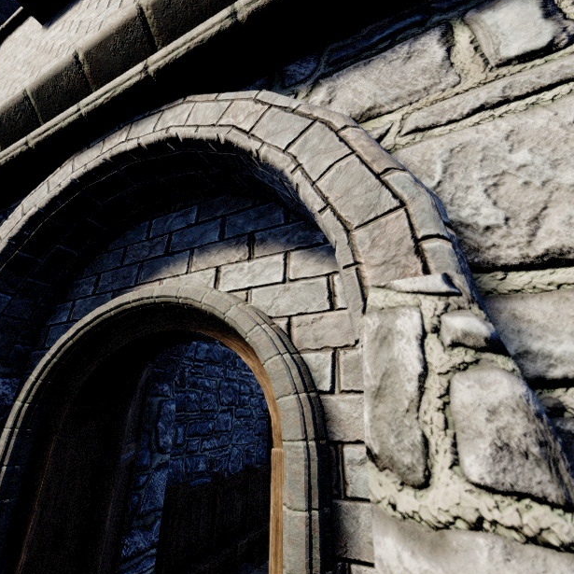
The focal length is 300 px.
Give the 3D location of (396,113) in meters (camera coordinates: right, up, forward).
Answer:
(0.44, 0.70, 1.19)

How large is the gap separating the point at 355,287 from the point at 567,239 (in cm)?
57

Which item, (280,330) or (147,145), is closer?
(280,330)

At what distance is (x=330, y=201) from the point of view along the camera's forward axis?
993mm

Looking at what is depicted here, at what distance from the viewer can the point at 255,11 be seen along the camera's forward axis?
1428mm

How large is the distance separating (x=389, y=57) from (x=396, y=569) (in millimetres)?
1736

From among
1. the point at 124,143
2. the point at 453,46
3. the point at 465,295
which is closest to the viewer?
the point at 465,295

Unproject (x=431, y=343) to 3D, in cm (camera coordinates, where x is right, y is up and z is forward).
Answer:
(32, -13, 67)

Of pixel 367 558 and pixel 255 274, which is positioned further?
pixel 255 274

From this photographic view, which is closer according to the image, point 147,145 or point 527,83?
point 527,83

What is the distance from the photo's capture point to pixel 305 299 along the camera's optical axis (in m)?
1.51

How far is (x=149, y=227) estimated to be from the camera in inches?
92.0

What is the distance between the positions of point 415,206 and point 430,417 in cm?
57

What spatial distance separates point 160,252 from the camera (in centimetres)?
217

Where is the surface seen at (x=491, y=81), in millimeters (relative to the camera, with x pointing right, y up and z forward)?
(730, 734, 1057)

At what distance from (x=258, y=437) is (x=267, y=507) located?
147 cm

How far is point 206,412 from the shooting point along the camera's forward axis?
5471mm

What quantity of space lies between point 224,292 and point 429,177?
116 cm

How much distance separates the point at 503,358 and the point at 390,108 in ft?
3.49

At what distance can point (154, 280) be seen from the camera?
6.84 ft

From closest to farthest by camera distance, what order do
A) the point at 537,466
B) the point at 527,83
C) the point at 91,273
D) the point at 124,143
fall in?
the point at 537,466, the point at 527,83, the point at 124,143, the point at 91,273

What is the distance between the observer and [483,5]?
3.91 feet

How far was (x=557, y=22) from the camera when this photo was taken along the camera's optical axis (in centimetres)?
102
